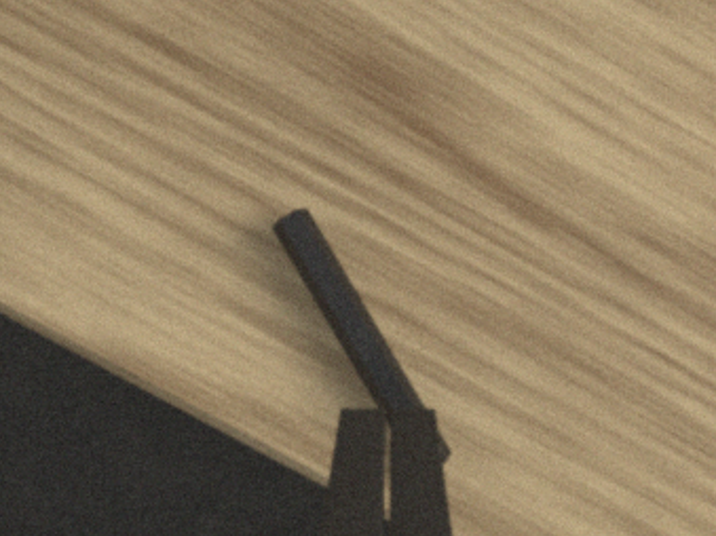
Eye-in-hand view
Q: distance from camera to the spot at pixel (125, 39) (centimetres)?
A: ~14.8 cm
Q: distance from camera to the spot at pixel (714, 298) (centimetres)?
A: ~14.7 cm
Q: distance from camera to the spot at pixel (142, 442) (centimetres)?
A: ~76.9 cm
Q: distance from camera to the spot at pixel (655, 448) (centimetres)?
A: ~14.4 cm
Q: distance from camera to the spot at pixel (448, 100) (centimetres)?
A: ~14.9 cm
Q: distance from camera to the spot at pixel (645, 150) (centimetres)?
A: ~14.9 cm
